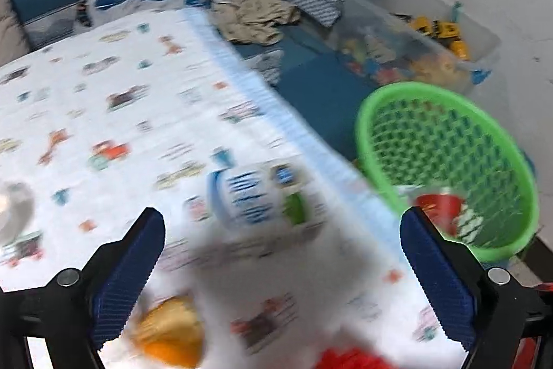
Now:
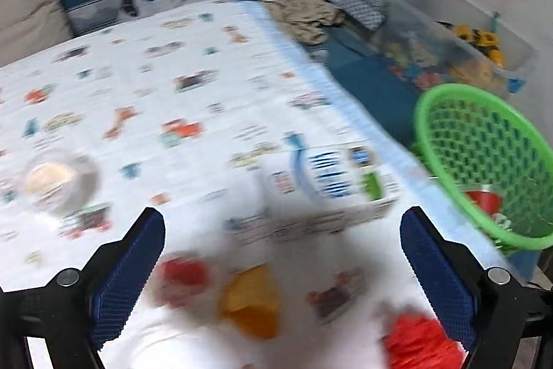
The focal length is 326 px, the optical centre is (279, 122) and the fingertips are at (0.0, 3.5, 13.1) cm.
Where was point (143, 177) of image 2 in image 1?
[72, 203]
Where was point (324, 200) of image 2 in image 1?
[241, 227]
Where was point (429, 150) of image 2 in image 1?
[371, 159]
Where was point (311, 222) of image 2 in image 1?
[231, 249]
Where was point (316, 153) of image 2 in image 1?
[235, 174]
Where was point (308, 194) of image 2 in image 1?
[223, 221]
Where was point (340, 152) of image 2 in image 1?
[262, 172]
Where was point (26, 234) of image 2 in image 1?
out of view
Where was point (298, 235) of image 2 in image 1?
[222, 261]
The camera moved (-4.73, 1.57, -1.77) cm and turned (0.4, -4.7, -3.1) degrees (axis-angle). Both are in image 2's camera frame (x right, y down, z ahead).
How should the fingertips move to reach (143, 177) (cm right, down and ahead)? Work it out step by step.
Same point in image 1: (72, 203)
Lens distortion: too large to triangulate
Depth ≈ 28.3 cm
Right of the camera ≈ -12.8 cm
Down from the camera ≈ 5.2 cm
Offset = (right, down, depth) - fingertips = (-12.8, 5.2, 28.3) - (0.0, 3.5, 13.1) = (-12.8, 1.7, 15.2) cm
Between the fingers? no
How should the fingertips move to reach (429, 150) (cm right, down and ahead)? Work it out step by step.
Same point in image 1: (371, 159)
Lens distortion: too large to triangulate
Depth ≈ 32.2 cm
Right of the camera ≈ 16.0 cm
Down from the camera ≈ 3.0 cm
Offset = (right, down, depth) - fingertips = (16.0, 3.0, 32.2) - (0.0, 3.5, 13.1) = (16.0, -0.5, 19.1) cm
Between the fingers? no
